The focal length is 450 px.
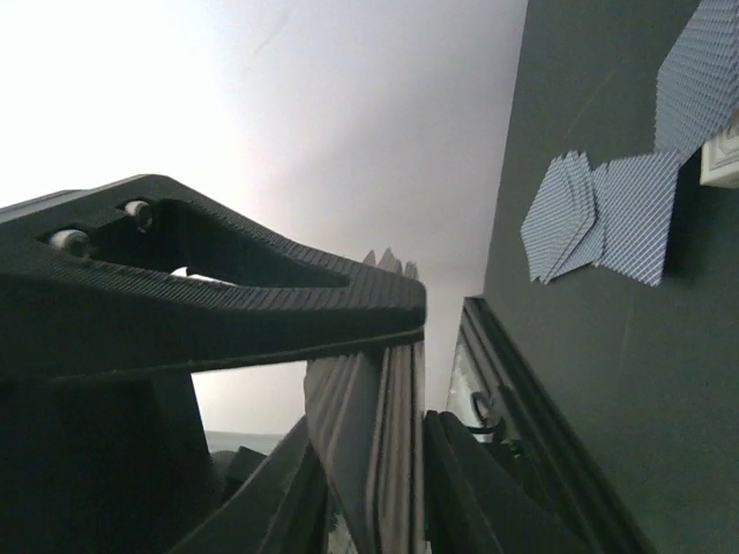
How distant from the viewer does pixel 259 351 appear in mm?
78

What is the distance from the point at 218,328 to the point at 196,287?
1.0cm

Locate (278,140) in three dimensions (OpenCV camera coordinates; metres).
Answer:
(-0.110, -0.177, 0.578)

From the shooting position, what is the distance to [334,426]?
0.257ft

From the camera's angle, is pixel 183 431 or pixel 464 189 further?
pixel 464 189

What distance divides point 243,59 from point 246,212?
190 millimetres

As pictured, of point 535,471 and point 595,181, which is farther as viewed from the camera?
point 535,471

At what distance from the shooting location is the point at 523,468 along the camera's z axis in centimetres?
32.9

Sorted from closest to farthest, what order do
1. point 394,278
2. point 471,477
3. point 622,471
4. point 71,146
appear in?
point 471,477
point 394,278
point 622,471
point 71,146

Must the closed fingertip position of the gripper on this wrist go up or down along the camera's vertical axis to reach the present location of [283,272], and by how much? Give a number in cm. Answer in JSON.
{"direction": "up", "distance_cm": 3.4}

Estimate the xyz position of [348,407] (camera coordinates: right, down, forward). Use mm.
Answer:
(-3, 23, 80)

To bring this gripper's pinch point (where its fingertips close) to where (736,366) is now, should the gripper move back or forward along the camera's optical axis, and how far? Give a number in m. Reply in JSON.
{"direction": "forward", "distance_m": 0.077}

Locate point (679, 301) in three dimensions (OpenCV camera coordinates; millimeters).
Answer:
(145, 11, 206)

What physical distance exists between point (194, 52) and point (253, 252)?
55.3 cm

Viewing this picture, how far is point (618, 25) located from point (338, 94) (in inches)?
13.57

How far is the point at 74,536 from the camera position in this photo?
0.309 ft

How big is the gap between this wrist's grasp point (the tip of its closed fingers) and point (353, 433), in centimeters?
1.9

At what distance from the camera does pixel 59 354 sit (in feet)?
0.230

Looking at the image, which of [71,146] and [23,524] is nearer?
[23,524]

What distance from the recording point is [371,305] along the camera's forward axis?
0.087 metres

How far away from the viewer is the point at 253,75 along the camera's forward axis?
55.4cm

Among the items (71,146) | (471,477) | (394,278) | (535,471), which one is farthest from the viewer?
(71,146)

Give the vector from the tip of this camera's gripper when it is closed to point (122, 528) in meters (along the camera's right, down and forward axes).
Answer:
(-0.061, 0.027, 0.012)

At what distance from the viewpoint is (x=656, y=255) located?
0.210m

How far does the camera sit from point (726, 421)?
17.5 centimetres

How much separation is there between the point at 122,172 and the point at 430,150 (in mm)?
405
